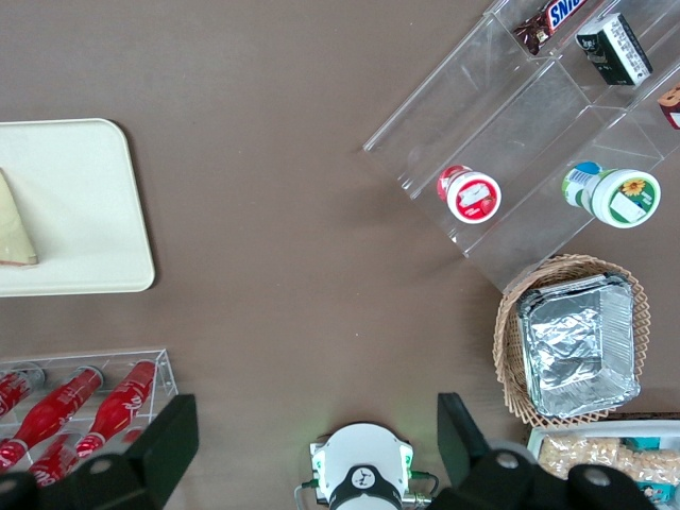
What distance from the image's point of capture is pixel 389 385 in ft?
2.371

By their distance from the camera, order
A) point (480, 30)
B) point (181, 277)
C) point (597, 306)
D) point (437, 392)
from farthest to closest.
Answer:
point (437, 392), point (181, 277), point (597, 306), point (480, 30)

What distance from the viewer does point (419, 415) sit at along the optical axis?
74.6 cm

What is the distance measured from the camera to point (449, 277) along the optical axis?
0.655 meters

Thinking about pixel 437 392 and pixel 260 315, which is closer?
pixel 260 315

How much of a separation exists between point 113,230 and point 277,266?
0.246m

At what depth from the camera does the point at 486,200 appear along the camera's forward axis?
0.429m

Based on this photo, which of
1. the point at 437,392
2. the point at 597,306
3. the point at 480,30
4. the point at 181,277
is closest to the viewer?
the point at 480,30

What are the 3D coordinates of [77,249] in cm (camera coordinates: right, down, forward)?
(-40.5, -0.4, 63.8)

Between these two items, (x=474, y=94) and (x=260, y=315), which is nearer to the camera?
(x=474, y=94)

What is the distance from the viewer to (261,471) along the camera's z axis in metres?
0.785

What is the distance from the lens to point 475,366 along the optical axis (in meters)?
0.713

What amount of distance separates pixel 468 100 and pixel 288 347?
18.26 inches

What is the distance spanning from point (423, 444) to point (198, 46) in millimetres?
737

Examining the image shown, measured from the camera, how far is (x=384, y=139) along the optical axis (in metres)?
0.583

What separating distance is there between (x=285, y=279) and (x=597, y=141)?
48.2cm

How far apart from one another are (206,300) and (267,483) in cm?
38.9

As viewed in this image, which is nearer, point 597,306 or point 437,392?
point 597,306

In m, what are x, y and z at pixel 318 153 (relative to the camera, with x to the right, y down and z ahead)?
(-0.040, -0.138, 0.590)

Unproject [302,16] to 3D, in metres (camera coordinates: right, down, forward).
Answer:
(-0.056, -0.298, 0.536)

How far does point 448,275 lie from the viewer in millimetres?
653

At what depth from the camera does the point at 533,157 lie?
0.596m

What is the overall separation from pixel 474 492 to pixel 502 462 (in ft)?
0.039
